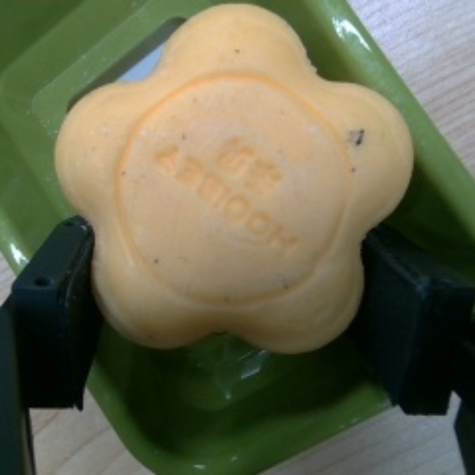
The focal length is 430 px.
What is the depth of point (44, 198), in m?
0.111
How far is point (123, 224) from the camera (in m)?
0.068
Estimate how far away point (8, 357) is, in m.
0.059
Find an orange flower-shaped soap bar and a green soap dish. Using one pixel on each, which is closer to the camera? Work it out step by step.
Orange flower-shaped soap bar: at (236, 161), depth ≈ 6.3 cm
Green soap dish: at (218, 406), depth ≈ 11.4 cm
Compare the depths: 6.3 < 11.4
Answer: orange flower-shaped soap bar
